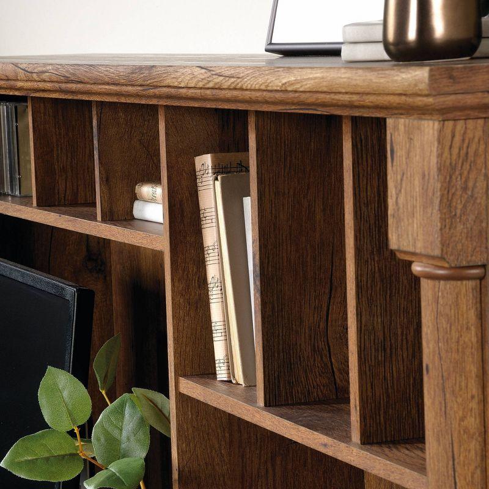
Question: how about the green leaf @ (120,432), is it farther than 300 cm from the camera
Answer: No

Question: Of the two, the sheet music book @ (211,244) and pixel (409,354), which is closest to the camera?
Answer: pixel (409,354)

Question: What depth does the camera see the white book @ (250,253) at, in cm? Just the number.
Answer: 115.7

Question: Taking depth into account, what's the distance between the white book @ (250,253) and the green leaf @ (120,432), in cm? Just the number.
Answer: 27.9

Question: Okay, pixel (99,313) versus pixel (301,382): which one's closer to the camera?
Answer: pixel (301,382)

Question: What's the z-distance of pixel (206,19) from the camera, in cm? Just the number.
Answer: 181.0

